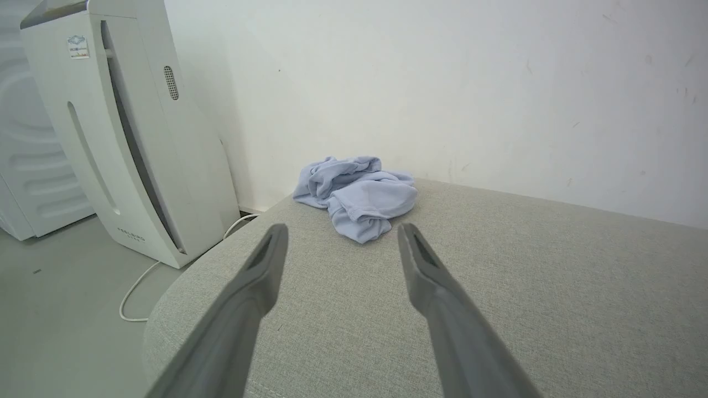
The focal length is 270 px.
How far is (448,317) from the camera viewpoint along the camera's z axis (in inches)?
2.62

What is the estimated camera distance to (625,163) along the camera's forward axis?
557mm

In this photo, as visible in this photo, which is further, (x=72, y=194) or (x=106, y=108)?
(x=72, y=194)

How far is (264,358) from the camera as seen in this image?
253mm

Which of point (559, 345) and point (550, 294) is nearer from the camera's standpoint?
point (559, 345)

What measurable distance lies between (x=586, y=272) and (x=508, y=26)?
518mm

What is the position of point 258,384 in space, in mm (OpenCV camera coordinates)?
(-83, 152, 235)

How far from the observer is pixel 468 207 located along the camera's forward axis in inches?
17.70

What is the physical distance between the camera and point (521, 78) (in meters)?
0.58

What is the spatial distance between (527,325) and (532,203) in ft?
0.93

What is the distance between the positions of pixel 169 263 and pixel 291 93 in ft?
2.38

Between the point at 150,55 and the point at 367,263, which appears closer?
the point at 367,263

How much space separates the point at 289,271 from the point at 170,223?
0.72 metres

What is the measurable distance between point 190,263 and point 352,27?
3.041ft

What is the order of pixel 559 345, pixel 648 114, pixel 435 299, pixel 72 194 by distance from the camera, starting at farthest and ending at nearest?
1. pixel 72 194
2. pixel 648 114
3. pixel 559 345
4. pixel 435 299

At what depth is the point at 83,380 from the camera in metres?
0.61

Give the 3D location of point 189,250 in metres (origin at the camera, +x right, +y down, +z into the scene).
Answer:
(-0.574, 0.139, 0.945)

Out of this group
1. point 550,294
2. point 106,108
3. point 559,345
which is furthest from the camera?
point 106,108

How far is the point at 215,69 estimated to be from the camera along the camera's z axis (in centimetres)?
92.3

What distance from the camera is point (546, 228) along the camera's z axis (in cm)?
38.7

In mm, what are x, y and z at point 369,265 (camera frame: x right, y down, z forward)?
(19, 67, 333)

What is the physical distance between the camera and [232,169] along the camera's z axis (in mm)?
1115

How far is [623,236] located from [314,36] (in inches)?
31.24
